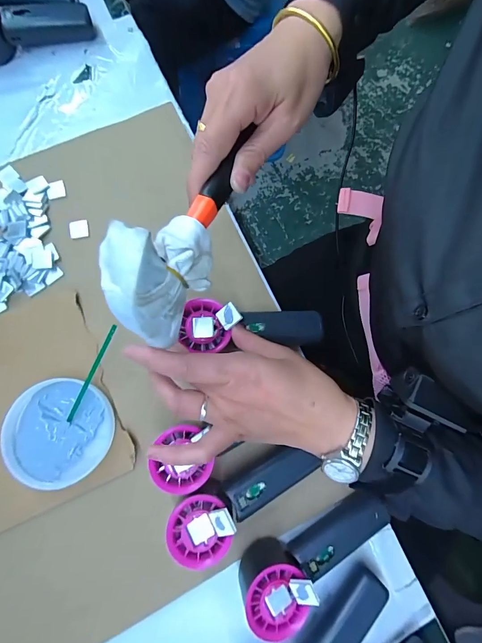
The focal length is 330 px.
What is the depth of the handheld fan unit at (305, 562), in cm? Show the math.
Edge pixels: (371, 495), (254, 635)
Real size ≈ 17.3 cm
Size in the image = √((371 - 254)² + (635 - 495)²) = 182 px
Depth = focal length × real size / size in the image = 330 × 17.3 / 182 = 31.4 cm
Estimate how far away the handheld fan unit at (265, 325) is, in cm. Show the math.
Edge pixels: (181, 322), (322, 340)
Real size ≈ 14.4 cm
Size in the image = √((322 - 181)² + (340 - 322)²) = 142 px
Depth = focal length × real size / size in the image = 330 × 14.4 / 142 = 33.5 cm
